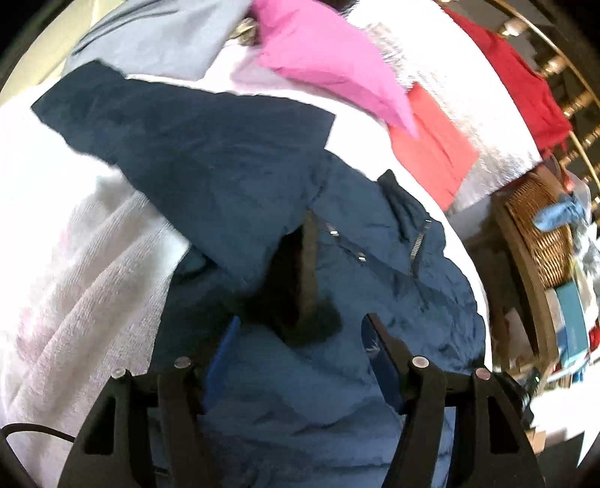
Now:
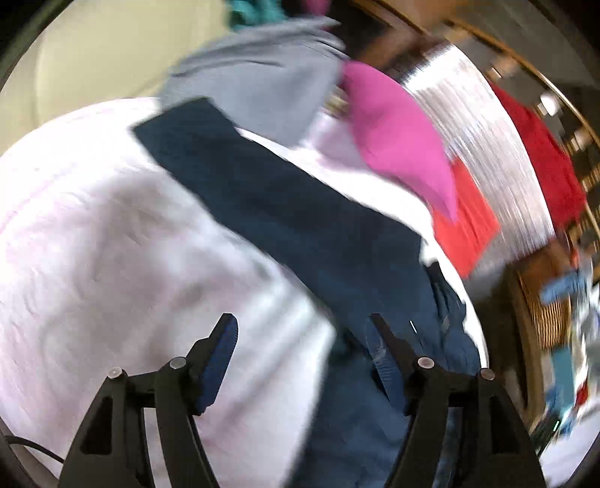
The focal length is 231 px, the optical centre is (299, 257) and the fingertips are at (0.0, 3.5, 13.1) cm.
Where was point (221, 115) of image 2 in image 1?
[110, 69]
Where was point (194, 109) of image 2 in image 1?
[82, 72]
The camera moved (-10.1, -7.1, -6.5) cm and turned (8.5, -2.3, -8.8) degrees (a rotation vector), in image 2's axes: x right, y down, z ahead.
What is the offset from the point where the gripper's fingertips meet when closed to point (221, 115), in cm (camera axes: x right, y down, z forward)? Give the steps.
Match in image 1: (110, 69)
Lens distortion: too large to triangulate
Estimated depth ≈ 24.1 cm
Right of the camera ≈ -9.9 cm
Down from the camera ≈ -18.0 cm
From the fingertips = (right, down, depth) - fingertips = (-9.9, -18.0, 24.1) - (0.0, 3.5, 13.1) = (-9.9, -21.5, 11.0) cm
Would the fingertips close on that exact spot? no
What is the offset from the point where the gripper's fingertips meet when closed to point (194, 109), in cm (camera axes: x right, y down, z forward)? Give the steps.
Match in image 1: (82, 72)
Lens distortion: too large to triangulate
Estimated depth ≈ 21.7 cm
Right of the camera ≈ -12.8 cm
Down from the camera ≈ -18.0 cm
From the fingertips = (right, down, depth) - fingertips = (-12.8, -18.0, 21.7) - (0.0, 3.5, 13.1) = (-12.8, -21.5, 8.6) cm
Would the fingertips close on that exact spot? no
